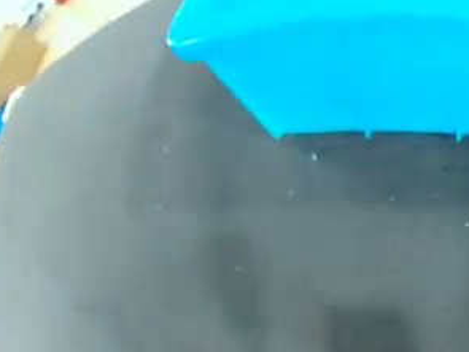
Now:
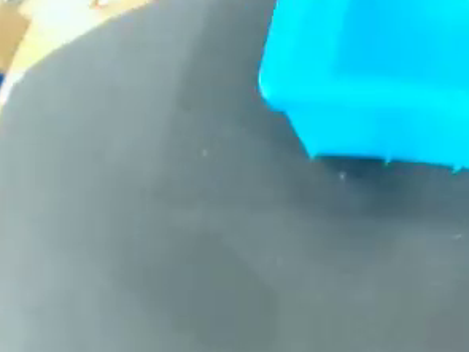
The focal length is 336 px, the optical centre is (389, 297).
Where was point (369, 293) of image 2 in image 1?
[354, 301]
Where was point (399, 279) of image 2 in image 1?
[393, 281]
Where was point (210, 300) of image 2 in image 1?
[178, 312]
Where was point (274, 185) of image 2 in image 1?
[243, 177]
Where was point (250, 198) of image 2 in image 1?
[218, 194]
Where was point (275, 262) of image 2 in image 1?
[244, 265]
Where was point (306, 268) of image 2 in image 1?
[277, 271]
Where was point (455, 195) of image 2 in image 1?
[461, 171]
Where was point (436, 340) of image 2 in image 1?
out of view
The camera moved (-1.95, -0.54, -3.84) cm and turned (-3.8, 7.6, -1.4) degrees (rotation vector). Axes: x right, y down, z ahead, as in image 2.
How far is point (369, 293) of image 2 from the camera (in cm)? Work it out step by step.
Same point in image 1: (354, 301)
Lens distortion: small
With the camera's turn undone = (354, 301) rotated by (3.8, -7.6, 1.4) degrees = (308, 277)
Parallax in x = 308 − 369 = -61 px
Pixels from centre = 308 − 389 = -81 px
Depth = (focal length × move right − pixels from centre × move ahead) / parallax = (336 × (-1.95) − (-81) × (-3.84)) / (-61) = (-655.2 − 311.04) / (-61) = -966.24 / (-61) = 15.8 cm
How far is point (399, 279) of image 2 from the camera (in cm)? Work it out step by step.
Same point in image 1: (393, 281)
Lens distortion: small
With the camera's turn undone = (393, 281) rotated by (3.8, -7.6, 1.4) degrees = (349, 258)
Parallax in x = 349 − 399 = -50 px
Pixels from centre = 349 − 389 = -40 px
Depth = (focal length × move right − pixels from centre × move ahead) / parallax = (336 × (-1.95) − (-40) × (-3.84)) / (-50) = (-655.2 − 153.6) / (-50) = -808.8 / (-50) = 16.2 cm
